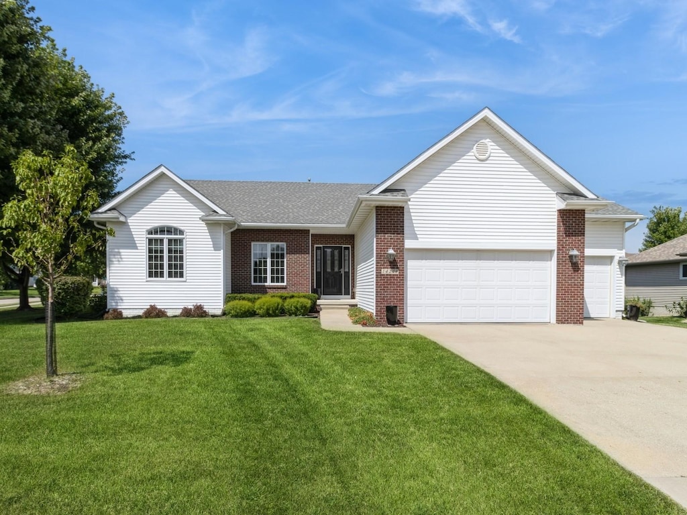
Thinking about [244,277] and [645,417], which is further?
[244,277]

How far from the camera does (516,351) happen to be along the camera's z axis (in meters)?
9.42

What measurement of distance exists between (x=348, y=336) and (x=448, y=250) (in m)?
4.81

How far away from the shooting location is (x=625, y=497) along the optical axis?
3.81m

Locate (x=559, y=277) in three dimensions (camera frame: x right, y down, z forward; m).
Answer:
(6.49, 0.59, 13.88)

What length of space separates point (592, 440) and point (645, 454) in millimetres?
479

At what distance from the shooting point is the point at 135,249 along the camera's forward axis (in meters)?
16.4

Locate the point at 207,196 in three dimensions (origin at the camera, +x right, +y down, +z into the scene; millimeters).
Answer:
(-6262, -2799, 21328)

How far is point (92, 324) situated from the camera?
13.5 meters

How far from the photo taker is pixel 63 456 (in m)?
4.49

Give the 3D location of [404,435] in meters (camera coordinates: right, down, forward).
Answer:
(0.68, 1.96, 5.10)

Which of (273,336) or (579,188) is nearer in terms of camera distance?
(273,336)

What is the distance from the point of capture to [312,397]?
20.9 feet

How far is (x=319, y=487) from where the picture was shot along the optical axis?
13.0 ft

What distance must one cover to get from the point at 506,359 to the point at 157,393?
6.03m

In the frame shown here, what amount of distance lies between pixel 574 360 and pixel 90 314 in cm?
1645

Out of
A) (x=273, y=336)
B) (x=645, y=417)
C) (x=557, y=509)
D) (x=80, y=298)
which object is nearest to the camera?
(x=557, y=509)

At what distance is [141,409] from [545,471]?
15.4ft

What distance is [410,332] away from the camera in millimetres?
11492

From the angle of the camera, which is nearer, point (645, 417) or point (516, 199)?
point (645, 417)

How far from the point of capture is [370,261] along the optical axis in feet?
47.7

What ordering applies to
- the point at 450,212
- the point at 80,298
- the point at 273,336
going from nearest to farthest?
the point at 273,336
the point at 450,212
the point at 80,298

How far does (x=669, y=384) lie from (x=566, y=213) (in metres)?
7.73
